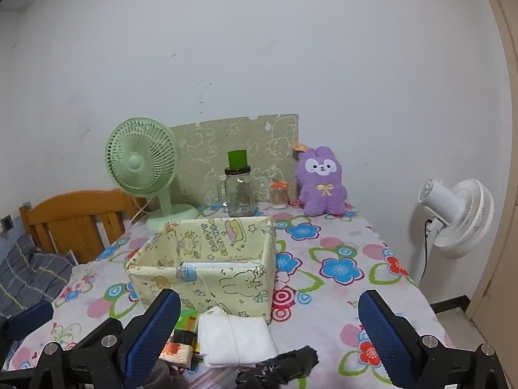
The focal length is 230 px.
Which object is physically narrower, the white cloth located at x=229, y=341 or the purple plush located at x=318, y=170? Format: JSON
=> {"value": "white cloth"}
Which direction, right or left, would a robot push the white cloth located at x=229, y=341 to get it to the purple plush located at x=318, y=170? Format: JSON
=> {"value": "right"}
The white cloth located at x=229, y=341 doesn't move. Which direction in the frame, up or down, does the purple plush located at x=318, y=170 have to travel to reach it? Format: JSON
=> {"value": "down"}
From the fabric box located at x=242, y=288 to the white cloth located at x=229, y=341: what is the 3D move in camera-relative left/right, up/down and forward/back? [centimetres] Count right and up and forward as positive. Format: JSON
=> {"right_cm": -1.1, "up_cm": -5.0, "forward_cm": -4.1}
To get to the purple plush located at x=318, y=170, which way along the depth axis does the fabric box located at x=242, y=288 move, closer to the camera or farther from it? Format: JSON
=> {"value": "farther"}
